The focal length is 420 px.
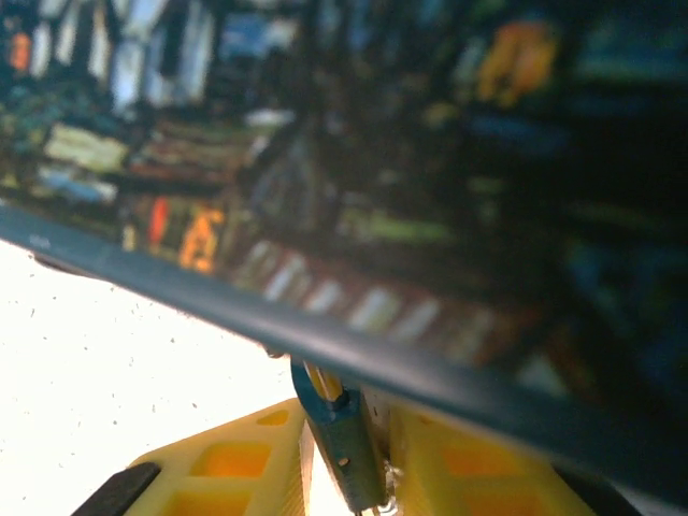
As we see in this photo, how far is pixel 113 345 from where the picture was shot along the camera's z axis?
0.456 feet

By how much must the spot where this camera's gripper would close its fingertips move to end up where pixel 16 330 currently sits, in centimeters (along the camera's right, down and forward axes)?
(-13.2, -0.8, 7.2)

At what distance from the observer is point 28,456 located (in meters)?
0.157

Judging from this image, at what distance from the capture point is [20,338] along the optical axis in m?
0.164

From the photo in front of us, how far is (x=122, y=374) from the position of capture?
0.447 ft

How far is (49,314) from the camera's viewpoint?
156mm

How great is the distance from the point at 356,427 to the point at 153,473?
0.032m

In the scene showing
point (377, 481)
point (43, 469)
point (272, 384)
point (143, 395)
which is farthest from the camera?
point (43, 469)

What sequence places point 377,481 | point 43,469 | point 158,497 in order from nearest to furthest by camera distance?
point 158,497, point 377,481, point 43,469

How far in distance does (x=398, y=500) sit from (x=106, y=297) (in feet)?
0.374

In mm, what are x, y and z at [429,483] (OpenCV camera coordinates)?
(12, 31, 59)

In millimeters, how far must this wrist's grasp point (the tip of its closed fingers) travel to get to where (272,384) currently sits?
27

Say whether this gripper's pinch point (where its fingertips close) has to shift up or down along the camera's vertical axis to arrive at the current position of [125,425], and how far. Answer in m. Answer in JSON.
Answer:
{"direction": "down", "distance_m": 0.018}

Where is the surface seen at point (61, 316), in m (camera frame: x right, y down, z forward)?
(-0.104, 0.020, 0.152)

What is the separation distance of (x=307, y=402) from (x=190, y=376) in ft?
0.223

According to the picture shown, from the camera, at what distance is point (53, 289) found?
156 mm

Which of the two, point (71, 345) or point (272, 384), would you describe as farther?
point (71, 345)

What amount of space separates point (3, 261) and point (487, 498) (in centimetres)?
19.9

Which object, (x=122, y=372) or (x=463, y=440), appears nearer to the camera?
(x=463, y=440)

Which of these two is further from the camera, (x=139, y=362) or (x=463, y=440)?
(x=139, y=362)

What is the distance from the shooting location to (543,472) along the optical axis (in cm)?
6.1

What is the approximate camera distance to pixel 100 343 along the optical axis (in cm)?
14.2

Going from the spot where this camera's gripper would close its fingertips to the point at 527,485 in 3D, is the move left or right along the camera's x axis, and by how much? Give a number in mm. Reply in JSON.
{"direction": "right", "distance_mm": 24}

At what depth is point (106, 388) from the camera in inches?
5.49

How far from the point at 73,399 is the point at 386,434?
0.391 ft

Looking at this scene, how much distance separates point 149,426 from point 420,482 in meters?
0.102

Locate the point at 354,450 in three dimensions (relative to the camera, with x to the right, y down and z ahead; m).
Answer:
(0.002, 0.033, 0.074)
